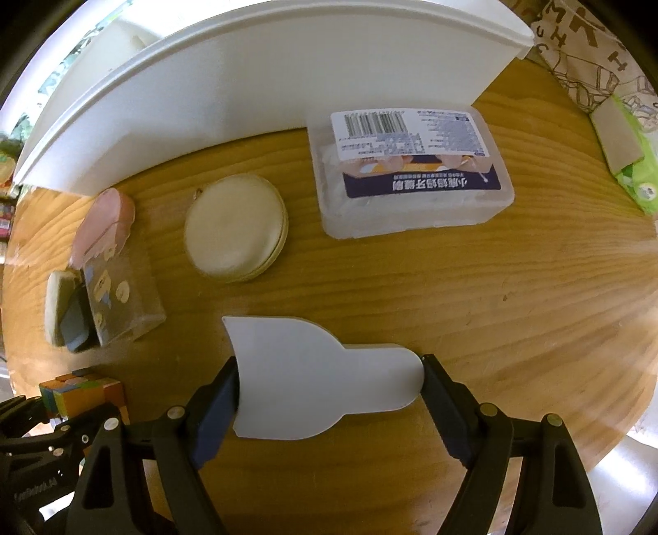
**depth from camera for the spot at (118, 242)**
Roughly 10.4 centimetres from the viewpoint.

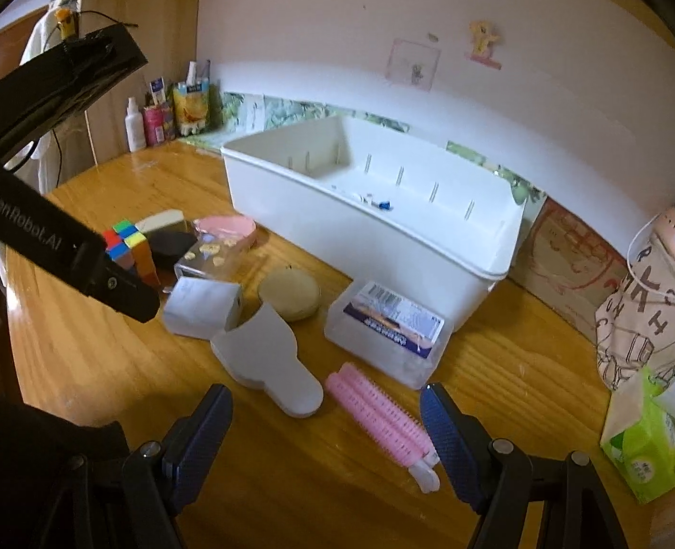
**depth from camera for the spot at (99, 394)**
Roughly 15.9 centimetres from the viewpoint.

